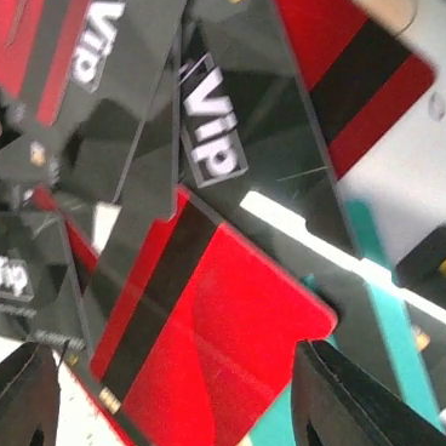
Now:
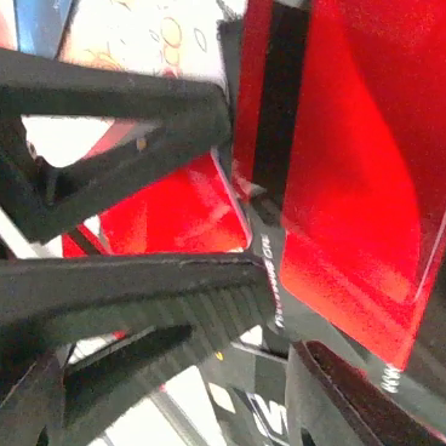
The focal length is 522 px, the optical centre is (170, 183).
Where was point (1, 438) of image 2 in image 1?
on the gripper
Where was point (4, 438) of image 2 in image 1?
on the gripper
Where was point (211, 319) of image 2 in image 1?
moved
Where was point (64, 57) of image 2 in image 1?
out of view
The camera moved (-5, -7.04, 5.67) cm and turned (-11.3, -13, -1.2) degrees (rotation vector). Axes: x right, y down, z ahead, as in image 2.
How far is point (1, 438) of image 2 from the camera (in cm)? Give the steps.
In image 1: it moves with the camera, so can't triangulate
Depth by eye ≈ 6.6 cm
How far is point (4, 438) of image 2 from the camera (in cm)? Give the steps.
In image 1: it moves with the camera, so can't triangulate
Depth by eye ≈ 6.6 cm
